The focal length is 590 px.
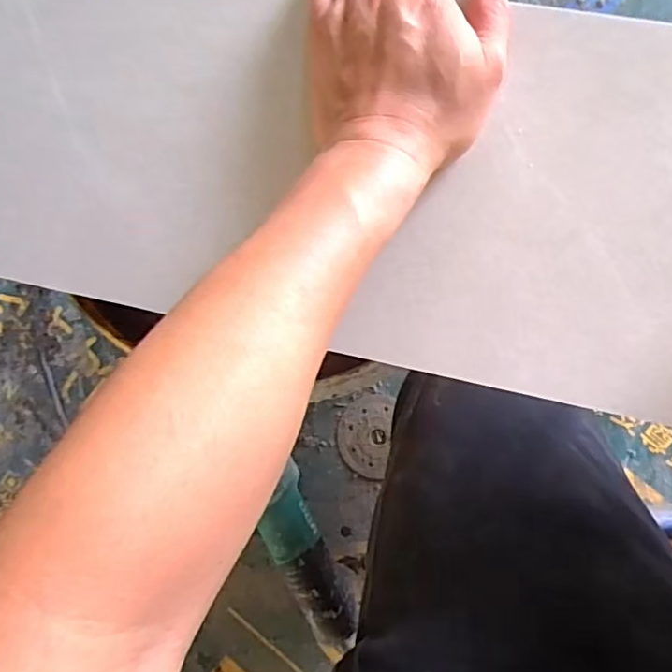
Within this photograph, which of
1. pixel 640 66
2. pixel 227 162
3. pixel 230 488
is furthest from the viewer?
pixel 227 162

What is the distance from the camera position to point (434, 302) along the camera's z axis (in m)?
0.326

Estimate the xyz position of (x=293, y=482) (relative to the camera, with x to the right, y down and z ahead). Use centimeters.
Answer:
(-4.5, 16.6, 67.8)

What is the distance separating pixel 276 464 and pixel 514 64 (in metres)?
0.243

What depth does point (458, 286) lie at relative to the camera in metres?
0.324

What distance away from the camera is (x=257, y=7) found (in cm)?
34.6

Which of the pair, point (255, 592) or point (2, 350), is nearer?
point (255, 592)

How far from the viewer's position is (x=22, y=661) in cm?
16.0

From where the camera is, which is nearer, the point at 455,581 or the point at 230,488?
the point at 230,488

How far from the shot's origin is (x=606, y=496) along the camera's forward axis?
1.266ft

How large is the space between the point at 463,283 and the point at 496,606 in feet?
0.754

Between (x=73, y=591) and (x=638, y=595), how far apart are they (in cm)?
33.9

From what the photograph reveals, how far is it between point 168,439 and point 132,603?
1.88 inches

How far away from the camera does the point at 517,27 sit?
304 millimetres

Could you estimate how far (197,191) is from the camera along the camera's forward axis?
14.12 inches

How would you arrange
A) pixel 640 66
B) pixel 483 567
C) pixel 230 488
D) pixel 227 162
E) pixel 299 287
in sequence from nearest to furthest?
pixel 230 488
pixel 299 287
pixel 640 66
pixel 227 162
pixel 483 567

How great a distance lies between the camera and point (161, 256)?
366 mm

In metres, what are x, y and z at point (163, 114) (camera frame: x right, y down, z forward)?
(-0.101, -0.133, 0.362)

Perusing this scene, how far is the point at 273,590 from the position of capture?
29.09 inches

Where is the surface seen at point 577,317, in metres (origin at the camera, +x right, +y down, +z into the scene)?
(0.133, -0.010, 0.310)

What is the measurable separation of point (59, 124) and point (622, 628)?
472 mm

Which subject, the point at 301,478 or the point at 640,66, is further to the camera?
the point at 301,478

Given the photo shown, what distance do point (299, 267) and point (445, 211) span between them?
0.387ft
